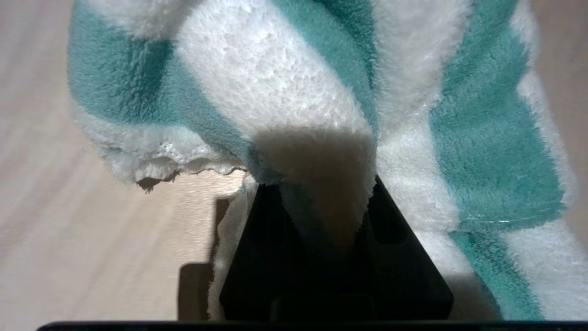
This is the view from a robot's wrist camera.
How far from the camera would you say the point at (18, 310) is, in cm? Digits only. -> 13.2
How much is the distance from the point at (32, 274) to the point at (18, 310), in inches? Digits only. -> 0.6
